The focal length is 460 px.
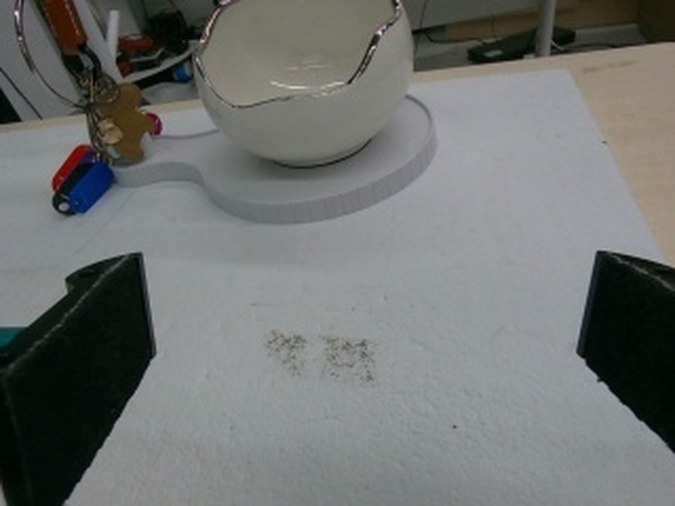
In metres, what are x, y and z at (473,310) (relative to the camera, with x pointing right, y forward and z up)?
(0.059, 0.203, -0.025)

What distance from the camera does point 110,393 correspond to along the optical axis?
0.241 ft

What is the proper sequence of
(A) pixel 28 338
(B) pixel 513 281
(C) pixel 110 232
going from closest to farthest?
(A) pixel 28 338, (B) pixel 513 281, (C) pixel 110 232

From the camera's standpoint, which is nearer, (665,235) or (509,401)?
(509,401)

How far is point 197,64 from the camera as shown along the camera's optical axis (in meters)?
0.266

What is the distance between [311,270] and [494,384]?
106 mm

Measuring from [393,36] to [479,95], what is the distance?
14.3cm

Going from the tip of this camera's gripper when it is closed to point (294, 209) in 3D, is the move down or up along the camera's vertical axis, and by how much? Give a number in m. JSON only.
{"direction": "up", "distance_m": 0.034}

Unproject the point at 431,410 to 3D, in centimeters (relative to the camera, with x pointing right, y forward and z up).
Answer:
(3.5, 17.0, -5.8)

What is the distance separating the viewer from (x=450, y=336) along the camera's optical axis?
195mm

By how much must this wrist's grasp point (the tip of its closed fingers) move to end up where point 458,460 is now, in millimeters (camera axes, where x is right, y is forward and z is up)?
(37, 42, -61)

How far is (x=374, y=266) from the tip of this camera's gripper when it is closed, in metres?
0.124

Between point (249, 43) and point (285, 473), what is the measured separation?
0.886 ft

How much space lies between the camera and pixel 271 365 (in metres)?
0.197

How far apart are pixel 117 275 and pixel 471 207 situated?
0.706ft

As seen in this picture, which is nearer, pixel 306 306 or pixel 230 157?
pixel 306 306

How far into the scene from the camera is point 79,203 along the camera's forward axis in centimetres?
32.4

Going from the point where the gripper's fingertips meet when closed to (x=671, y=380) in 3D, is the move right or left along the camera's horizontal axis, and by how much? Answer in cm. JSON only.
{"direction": "right", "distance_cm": 5.0}

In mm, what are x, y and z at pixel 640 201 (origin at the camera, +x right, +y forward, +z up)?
(162, 251, 28)

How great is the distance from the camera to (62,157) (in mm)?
424

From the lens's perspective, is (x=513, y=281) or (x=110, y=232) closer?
(x=513, y=281)

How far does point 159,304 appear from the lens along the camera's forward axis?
23.9 cm

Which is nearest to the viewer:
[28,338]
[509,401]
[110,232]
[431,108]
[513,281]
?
[28,338]

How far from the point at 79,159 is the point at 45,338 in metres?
0.348

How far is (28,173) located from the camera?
0.410 meters

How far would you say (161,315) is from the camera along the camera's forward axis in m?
0.233

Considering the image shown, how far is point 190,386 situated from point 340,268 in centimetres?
9.2
